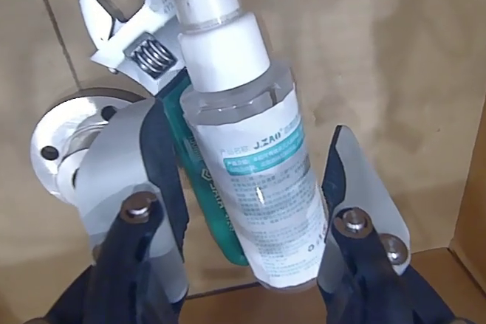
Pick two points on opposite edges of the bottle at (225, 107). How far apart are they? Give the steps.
Physical span ≈ 3.4 cm
Endpoints: (186, 117), (295, 90)
Span in pixels = √((295 - 186)² + (117 - 90)²) = 112 px
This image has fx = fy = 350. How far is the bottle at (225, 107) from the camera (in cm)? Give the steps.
Depth = focal length · physical span / span in pixels = 350 · 3.4 / 112 = 10.6 cm
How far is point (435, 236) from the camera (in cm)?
21.0
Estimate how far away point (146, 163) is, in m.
0.10
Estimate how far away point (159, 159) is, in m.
0.11
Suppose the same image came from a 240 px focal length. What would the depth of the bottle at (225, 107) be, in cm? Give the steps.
Depth = focal length · physical span / span in pixels = 240 · 3.4 / 112 = 7.3 cm
